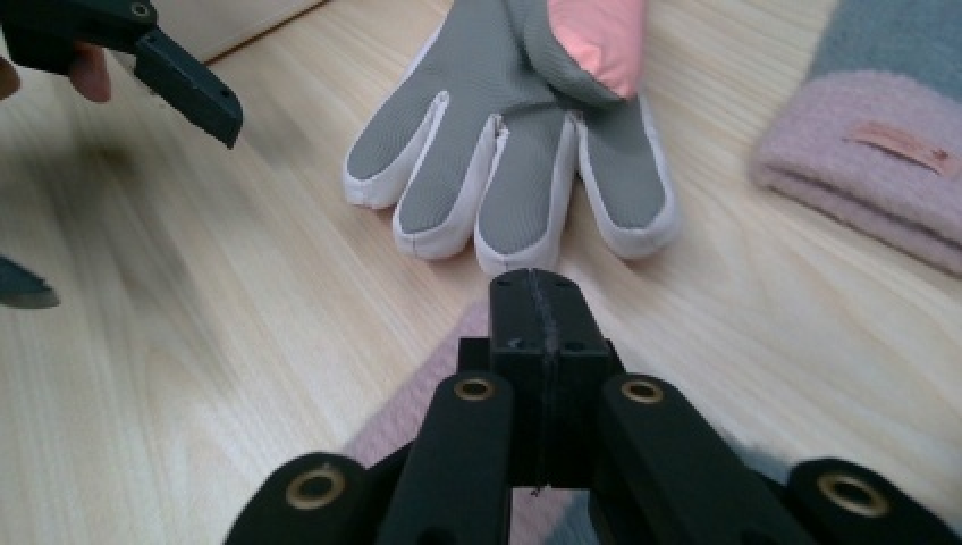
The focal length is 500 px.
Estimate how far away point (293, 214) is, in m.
0.203
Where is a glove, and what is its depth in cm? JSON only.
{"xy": [468, 148], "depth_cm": 17.2}
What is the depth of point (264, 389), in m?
0.164
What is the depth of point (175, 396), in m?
0.167
